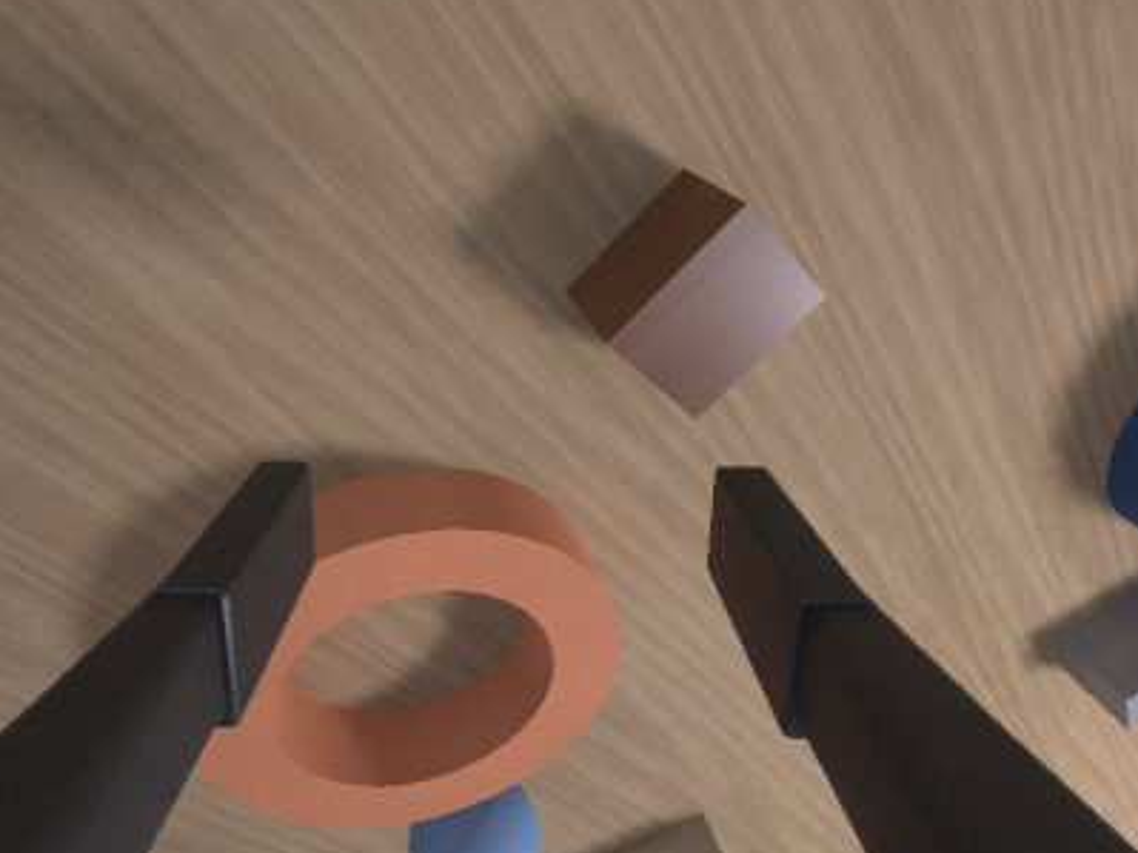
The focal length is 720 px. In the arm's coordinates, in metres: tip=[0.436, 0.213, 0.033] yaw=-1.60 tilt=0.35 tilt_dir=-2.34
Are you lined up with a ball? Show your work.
Ball: at (480, 837)
Where the gripper would land: (446, 344)
Offset right in the image ≈ -0.001 m
Offset up in the image ≈ -0.154 m
Image right, in the arm's axes = (cos(yaw), sin(yaw)) = (cos(-1.60), sin(-1.60)) = (-0.029, -1.000)
Image up, in the arm's axes = (-sin(yaw), cos(yaw)) = (1.000, -0.029)
Move = offset right · image right + offset up · image up = -0.001 · (-0.029, -1.000) + (-0.154) · (1.000, -0.029) = (-0.154, 0.005) m
Goal = tip + move = (0.436, 0.213) + (-0.154, 0.005) = (0.282, 0.218) m
Distance to move = √((-0.154)² + 0.005²) = 0.154 m
Lined up (within 0.02 m)? 0.154 ≥ 0.02, so no
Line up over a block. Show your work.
Block: at (694, 292)
Where the gripper would land: (446, 344)
Offset right in the image ≈ 0.048 m
Offset up in the image ≈ 0.021 m
Image right, in the arm's axes = (cos(yaw), sin(yaw)) = (cos(-1.60), sin(-1.60)) = (-0.029, -1.000)
Image up, in the arm's axes = (-sin(yaw), cos(yaw)) = (1.000, -0.029)
Move = offset right · image right + offset up · image up = 0.048 · (-0.029, -1.000) + 0.021 · (1.000, -0.029) = (0.020, -0.049) m
Goal = tip + move = (0.436, 0.213) + (0.020, -0.049) = (0.456, 0.164) m
Distance to move = √(0.020² + (-0.049)²) = 0.053 m
Lined up to begin with (within 0.02 m)? 0.053 ≥ 0.02, so no
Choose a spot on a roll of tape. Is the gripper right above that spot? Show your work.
Roll of tape: at (460, 728)
Where the gripper would land: (446, 344)
Offset right in the image ≈ -0.003 m
Offset up in the image ≈ -0.129 m
Image right, in the arm's axes = (cos(yaw), sin(yaw)) = (cos(-1.60), sin(-1.60)) = (-0.029, -1.000)
Image up, in the arm's axes = (-sin(yaw), cos(yaw)) = (1.000, -0.029)
Move = offset right · image right + offset up · image up = -0.003 · (-0.029, -1.000) + (-0.129) · (1.000, -0.029) = (-0.129, 0.007) m
Goal = tip + move = (0.436, 0.213) + (-0.129, 0.007) = (0.307, 0.220) m
Distance to move = √((-0.129)² + 0.007²) = 0.129 m
Lined up (within 0.02 m)? 0.129 ≥ 0.02, so no
